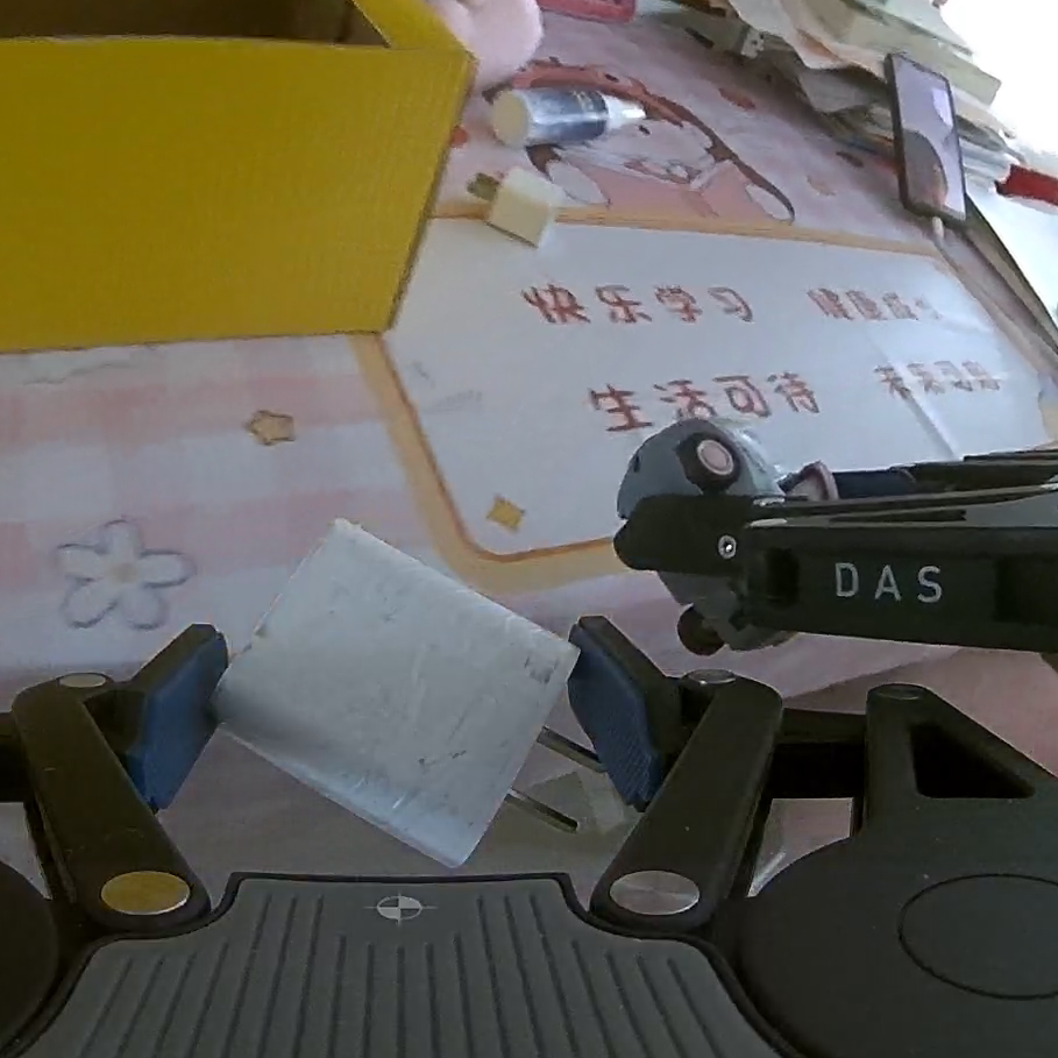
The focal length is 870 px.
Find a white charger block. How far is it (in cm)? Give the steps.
Location: (384, 683)
Edges: (329, 798), (455, 582)
Span in the image = sqrt((455 - 329)**2 + (798 - 582)**2) = 250 px
Real span ~ 3.9 cm
Distance = focal length * real span / span in the image = 870 * 3.9 / 250 = 13.6 cm
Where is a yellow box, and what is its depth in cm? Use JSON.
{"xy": [112, 111], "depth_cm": 23.0}
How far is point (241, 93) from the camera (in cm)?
24.1
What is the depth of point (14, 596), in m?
0.23
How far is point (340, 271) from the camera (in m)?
0.31
